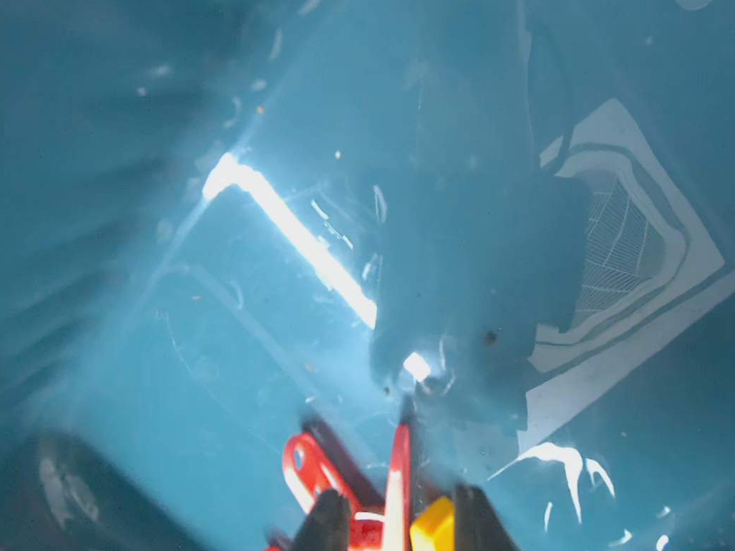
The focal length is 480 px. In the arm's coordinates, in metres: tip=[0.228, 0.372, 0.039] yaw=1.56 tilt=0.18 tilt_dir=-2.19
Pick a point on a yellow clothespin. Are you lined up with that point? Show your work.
Yellow clothespin: at (431, 540)
Where the gripper would land: (418, 414)
Offset right in the image ≈ 0.005 m
Offset up in the image ≈ -0.018 m
Image right, in the arm's axes = (cos(yaw), sin(yaw)) = (cos(1.56), sin(1.56)) = (0.011, 1.000)
Image up, in the arm's axes = (-sin(yaw), cos(yaw)) = (-1.000, 0.011)
Move = offset right × image right + offset up × image up = 0.005 × (0.011, 1.000) + (-0.018) × (-1.000, 0.011) = (0.018, 0.005) m
New position = tip + move = (0.228, 0.372) + (0.018, 0.005) = (0.246, 0.377) m
Distance to move = √(0.018² + 0.005²) = 0.019 m
Lined up (within 0.02 m)? 0.019 < 0.02, so yes
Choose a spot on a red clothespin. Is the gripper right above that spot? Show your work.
Red clothespin: at (384, 540)
Where the gripper would land: (418, 414)
Offset right in the image ≈ -0.006 m
Offset up in the image ≈ -0.022 m
Image right, in the arm's axes = (cos(yaw), sin(yaw)) = (cos(1.56), sin(1.56)) = (0.011, 1.000)
Image up, in the arm's axes = (-sin(yaw), cos(yaw)) = (-1.000, 0.011)
Move = offset right × image right + offset up × image up = -0.006 × (0.011, 1.000) + (-0.022) × (-1.000, 0.011) = (0.022, -0.006) m
New position = tip + move = (0.228, 0.372) + (0.022, -0.006) = (0.250, 0.366) m
Distance to move = √(0.022² + (-0.006)²) = 0.023 m
Lined up (within 0.02 m)? 0.023 ≥ 0.02, so no
